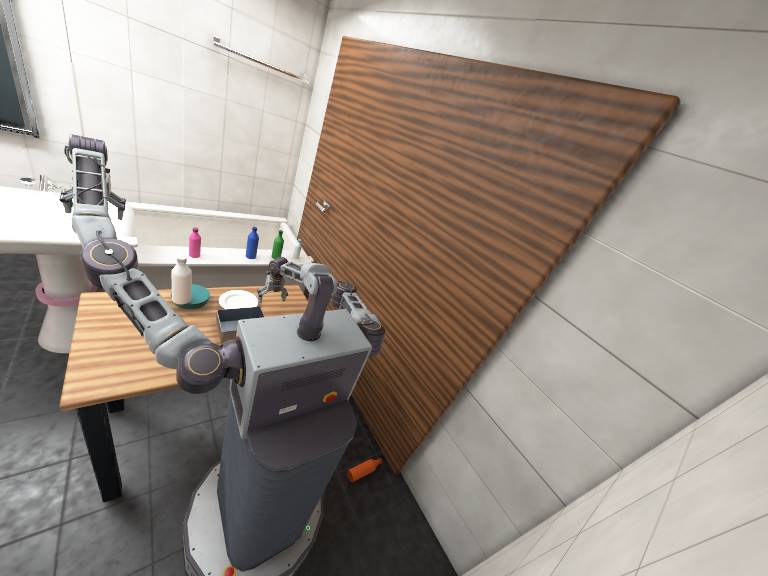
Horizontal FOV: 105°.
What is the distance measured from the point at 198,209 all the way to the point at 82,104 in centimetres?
94.6

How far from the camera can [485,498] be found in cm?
145.7

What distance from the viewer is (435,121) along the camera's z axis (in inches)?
60.34

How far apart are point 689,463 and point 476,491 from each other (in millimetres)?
1100

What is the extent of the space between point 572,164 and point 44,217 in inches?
93.76

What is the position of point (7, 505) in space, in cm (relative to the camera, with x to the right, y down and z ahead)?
(-160.9, 92.9, 126.0)

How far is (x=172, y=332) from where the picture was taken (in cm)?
70.9

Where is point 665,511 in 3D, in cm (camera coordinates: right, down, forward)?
(50.4, 40.0, 52.8)

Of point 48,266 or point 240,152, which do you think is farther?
point 240,152

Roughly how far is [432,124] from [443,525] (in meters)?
2.224

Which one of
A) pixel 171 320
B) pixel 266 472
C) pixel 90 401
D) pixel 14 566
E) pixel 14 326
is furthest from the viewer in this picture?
pixel 14 326

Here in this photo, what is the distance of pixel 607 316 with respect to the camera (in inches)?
40.66

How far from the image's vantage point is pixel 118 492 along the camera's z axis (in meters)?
1.371

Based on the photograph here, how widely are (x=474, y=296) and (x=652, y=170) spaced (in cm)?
74.7

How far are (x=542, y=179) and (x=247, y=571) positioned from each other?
192.0cm

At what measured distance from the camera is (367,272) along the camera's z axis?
207.5 cm

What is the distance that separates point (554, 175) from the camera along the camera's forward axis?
3.598 feet

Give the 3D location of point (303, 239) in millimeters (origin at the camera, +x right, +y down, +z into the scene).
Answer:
(-796, -480, 2916)

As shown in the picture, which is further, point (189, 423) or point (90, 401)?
point (189, 423)

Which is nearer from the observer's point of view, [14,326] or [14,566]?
[14,566]

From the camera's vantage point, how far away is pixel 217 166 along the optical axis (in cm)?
271.6

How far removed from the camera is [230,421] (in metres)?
1.035

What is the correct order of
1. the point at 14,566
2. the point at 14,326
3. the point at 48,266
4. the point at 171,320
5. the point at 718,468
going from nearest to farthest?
the point at 718,468
the point at 171,320
the point at 14,566
the point at 48,266
the point at 14,326
